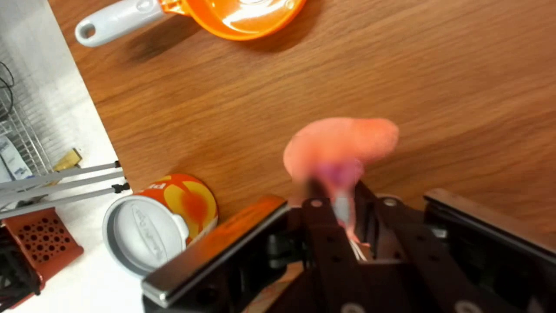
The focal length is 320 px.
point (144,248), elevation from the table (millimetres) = 56
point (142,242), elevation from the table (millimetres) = 56
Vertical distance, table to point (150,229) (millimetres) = 55
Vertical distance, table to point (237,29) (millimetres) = 16
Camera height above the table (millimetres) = 239
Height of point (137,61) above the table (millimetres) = 0
